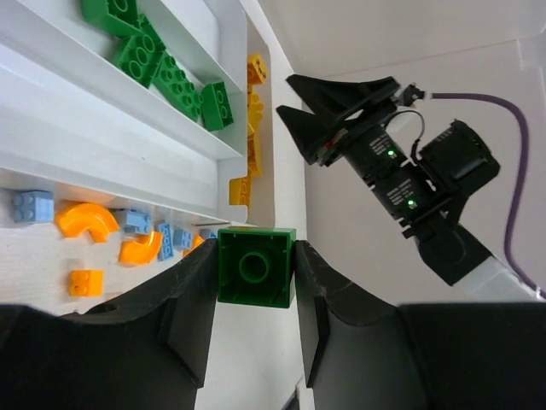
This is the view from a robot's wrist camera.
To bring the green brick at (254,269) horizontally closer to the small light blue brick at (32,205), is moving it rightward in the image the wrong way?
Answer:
yes
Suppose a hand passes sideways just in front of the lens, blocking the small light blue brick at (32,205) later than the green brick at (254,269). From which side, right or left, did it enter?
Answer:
right
